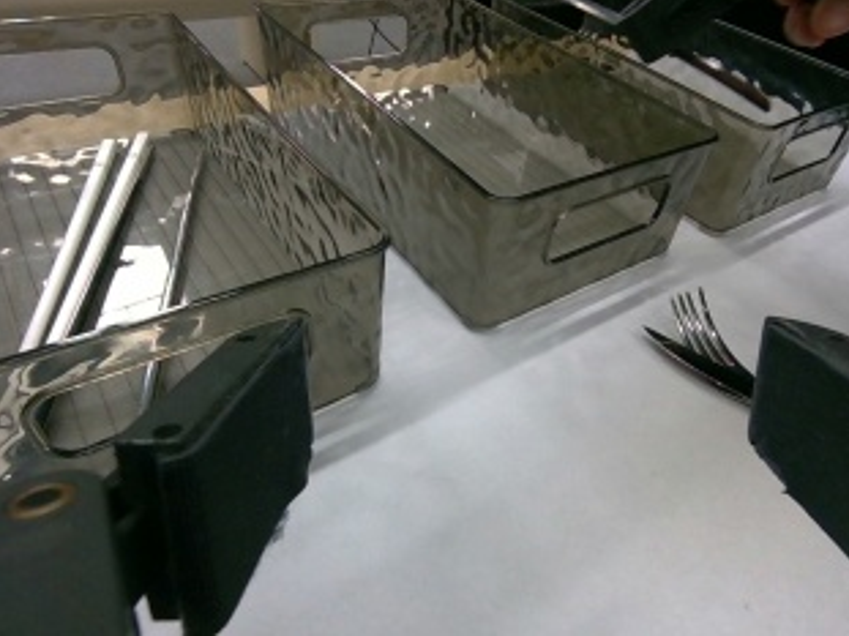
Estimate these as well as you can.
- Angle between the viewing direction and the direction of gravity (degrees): 47
